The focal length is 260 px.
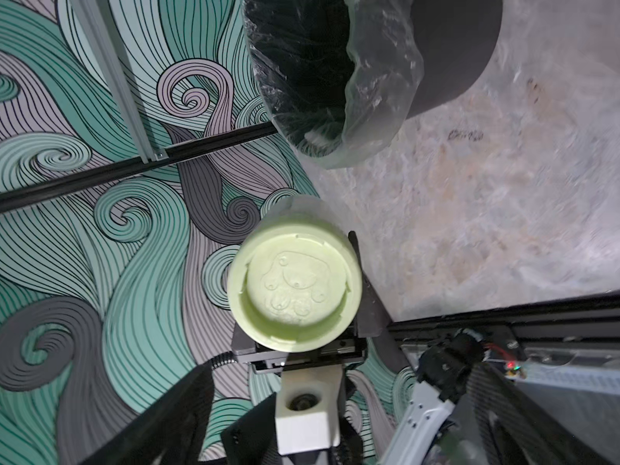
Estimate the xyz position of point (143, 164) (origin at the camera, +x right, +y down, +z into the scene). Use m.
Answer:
(-0.457, -0.177, 0.775)

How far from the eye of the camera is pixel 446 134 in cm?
40.9

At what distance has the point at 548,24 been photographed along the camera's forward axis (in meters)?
0.263

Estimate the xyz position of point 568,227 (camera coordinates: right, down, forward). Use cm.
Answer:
(34.6, -0.6, 31.6)

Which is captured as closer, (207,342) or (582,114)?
(582,114)

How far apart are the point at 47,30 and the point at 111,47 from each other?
7.7cm

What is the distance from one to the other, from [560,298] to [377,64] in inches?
16.58

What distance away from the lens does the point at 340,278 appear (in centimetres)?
15.7

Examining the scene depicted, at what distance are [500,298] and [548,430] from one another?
0.472m

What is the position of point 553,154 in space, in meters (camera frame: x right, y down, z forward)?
(0.311, -0.093, 0.301)

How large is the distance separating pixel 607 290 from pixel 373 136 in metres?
0.373

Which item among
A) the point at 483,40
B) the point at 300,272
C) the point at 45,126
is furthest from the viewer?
the point at 45,126

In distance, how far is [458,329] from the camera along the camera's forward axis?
53.3 cm

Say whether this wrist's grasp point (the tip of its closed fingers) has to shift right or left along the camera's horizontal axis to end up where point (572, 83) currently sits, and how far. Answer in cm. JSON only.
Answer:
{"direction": "right", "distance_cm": 28.7}

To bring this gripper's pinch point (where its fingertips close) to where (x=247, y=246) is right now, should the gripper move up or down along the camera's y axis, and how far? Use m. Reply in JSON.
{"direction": "up", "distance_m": 0.043}

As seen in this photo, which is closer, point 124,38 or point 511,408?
point 511,408

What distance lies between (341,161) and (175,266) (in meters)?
0.630

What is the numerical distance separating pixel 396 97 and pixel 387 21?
4.7cm

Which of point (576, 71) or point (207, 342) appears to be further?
point (207, 342)

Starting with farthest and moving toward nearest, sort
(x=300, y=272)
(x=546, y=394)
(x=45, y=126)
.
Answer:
(x=45, y=126) → (x=546, y=394) → (x=300, y=272)

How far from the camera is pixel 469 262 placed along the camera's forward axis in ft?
1.507

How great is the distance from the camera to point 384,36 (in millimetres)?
179

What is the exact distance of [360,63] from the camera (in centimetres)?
18.9

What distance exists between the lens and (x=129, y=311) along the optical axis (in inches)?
26.73

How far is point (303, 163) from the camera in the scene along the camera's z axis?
84.3 centimetres

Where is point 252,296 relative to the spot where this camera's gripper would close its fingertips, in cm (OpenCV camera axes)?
(-4.5, -1.4, 6.8)

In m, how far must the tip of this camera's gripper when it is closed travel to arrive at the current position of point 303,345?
0.070
